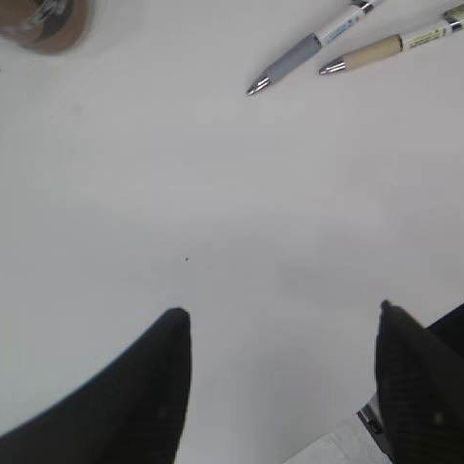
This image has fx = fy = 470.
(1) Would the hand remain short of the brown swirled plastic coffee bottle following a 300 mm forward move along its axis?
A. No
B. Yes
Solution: A
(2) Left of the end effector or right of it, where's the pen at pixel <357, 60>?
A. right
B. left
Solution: A
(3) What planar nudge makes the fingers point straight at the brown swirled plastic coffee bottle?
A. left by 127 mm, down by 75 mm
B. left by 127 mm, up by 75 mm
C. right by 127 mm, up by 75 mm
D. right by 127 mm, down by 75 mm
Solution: B
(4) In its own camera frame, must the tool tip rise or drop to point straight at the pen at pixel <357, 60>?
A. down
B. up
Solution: B
